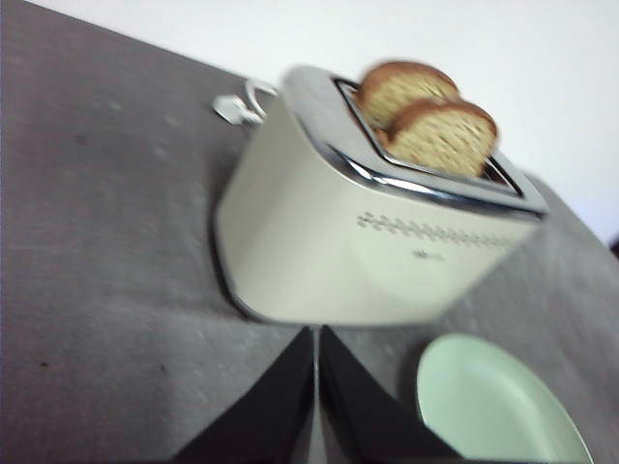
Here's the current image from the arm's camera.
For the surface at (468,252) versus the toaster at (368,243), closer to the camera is the toaster at (368,243).
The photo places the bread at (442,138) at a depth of 33 centimeters.
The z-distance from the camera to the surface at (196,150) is 53 centimeters.
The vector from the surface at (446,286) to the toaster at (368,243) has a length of 13 centimeters.
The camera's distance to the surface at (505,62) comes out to 88 centimeters.
